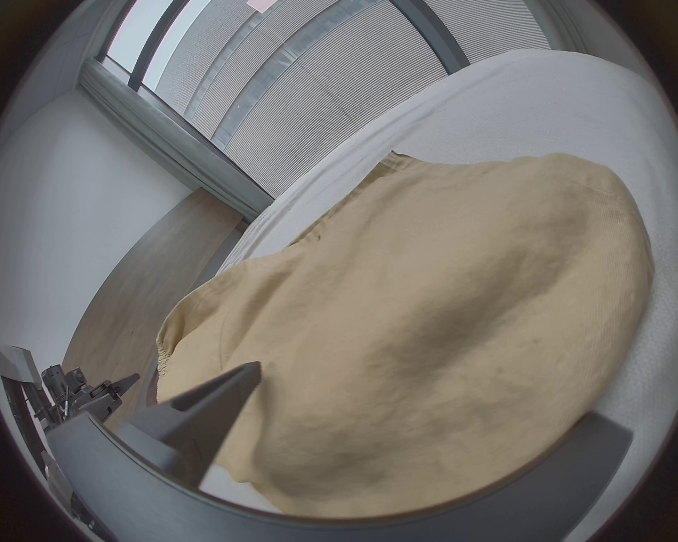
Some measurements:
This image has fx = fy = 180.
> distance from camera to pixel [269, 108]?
That's 0.777 m.
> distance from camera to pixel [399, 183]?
That's 0.141 m.
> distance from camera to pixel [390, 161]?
That's 0.175 m.
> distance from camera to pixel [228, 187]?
That's 1.011 m.
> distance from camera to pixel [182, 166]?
That's 0.870 m.
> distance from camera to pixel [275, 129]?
That's 0.861 m.
